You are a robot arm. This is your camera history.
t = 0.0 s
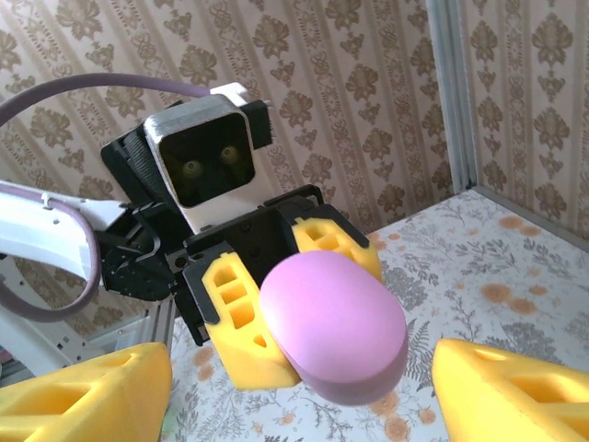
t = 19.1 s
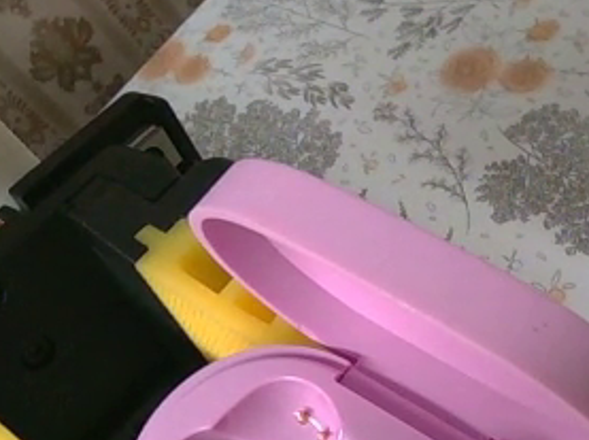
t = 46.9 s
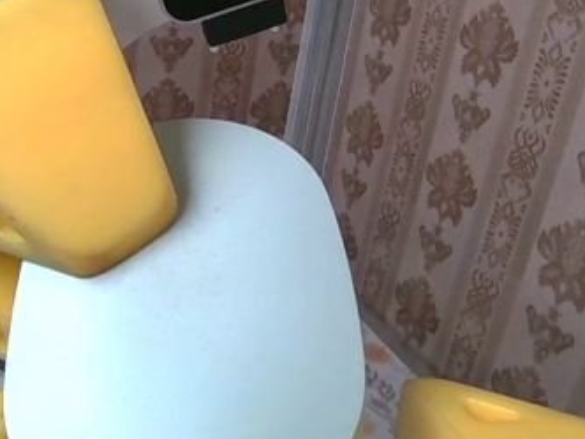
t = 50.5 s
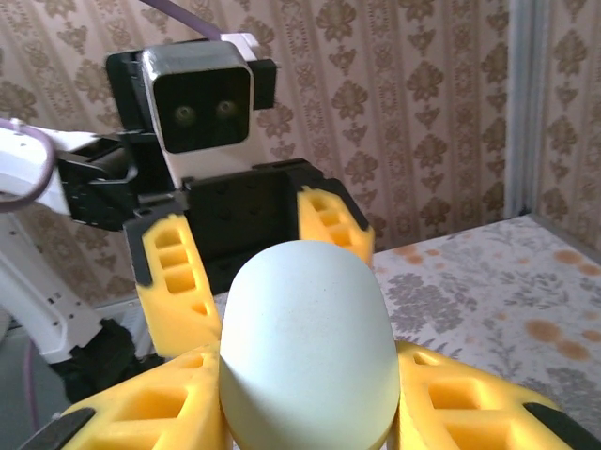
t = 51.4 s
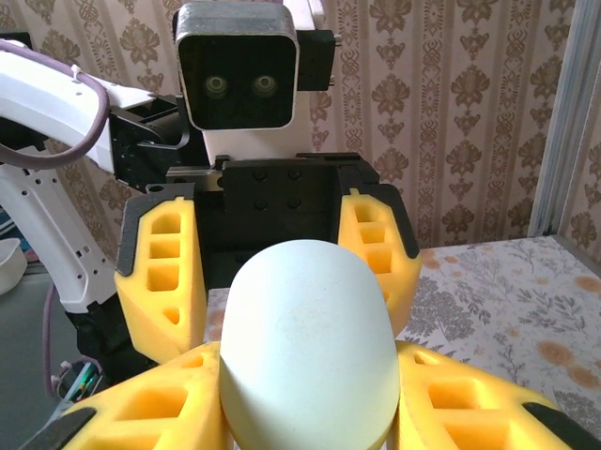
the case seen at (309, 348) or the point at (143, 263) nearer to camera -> The case seen at (309, 348).
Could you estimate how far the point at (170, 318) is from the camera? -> About 11.7 cm.
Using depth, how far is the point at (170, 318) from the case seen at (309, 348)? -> About 5.9 cm.
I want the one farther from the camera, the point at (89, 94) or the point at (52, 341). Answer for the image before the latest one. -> The point at (89, 94).
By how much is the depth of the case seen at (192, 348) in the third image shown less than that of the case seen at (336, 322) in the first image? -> 4.4 cm.
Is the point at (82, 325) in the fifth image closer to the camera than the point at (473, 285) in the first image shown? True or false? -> True.
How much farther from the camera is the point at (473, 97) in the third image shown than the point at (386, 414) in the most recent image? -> 56.2 cm.
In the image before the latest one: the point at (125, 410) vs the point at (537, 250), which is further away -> The point at (537, 250).
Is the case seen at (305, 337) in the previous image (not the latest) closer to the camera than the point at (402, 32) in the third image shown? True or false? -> True.
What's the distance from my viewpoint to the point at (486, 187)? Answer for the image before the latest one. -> About 78.0 cm.
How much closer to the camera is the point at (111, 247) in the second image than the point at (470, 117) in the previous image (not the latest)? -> 56.7 cm.
